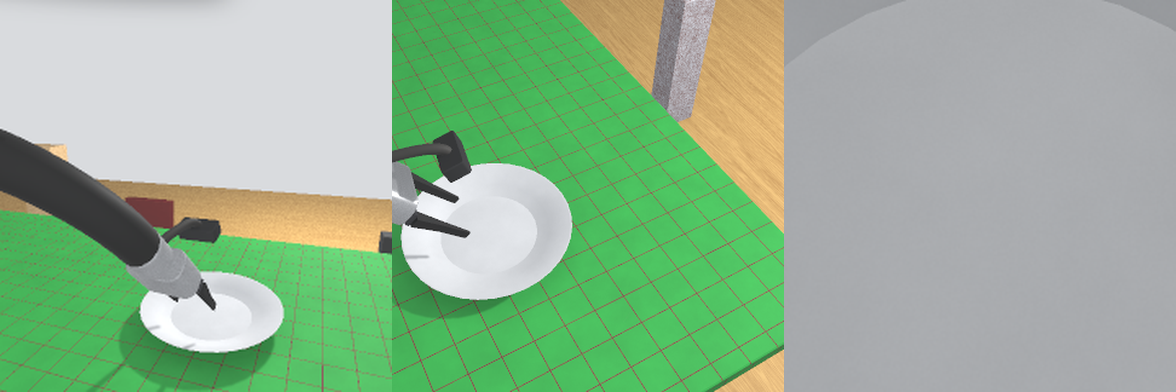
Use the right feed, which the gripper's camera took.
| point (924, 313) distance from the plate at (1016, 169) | 3.6 centimeters. |
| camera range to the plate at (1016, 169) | 16.0 centimeters. |
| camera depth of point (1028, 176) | 16.0 centimeters. |
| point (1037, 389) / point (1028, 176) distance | 4.4 centimeters. |
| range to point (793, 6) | 16.7 centimeters. |
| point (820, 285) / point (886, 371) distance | 2.2 centimeters. |
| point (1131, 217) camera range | 15.8 centimeters. |
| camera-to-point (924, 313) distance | 15.2 centimeters. |
